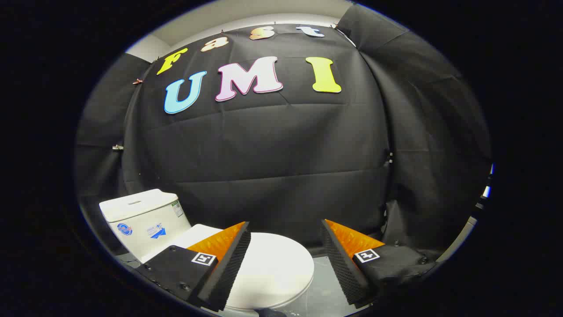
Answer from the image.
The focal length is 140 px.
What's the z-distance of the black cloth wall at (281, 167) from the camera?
~66.5 cm
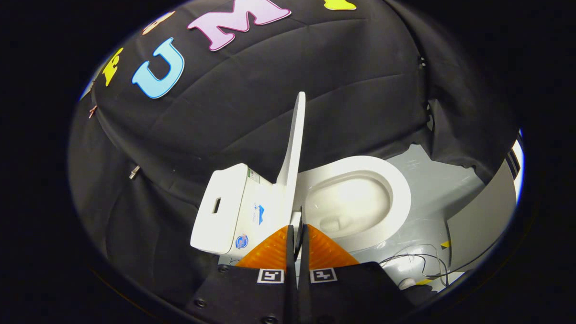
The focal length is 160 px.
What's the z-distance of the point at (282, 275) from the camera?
~6.0 cm
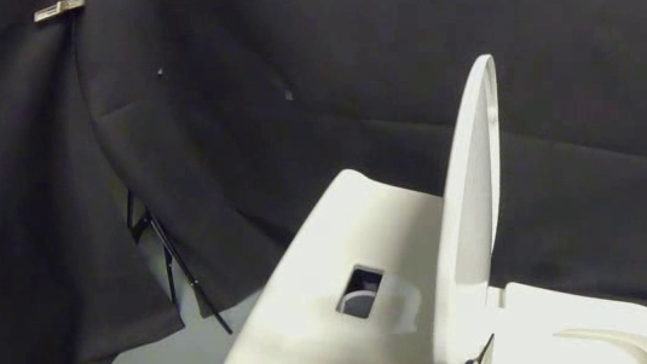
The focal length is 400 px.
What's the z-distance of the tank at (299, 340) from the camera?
~32.3 cm
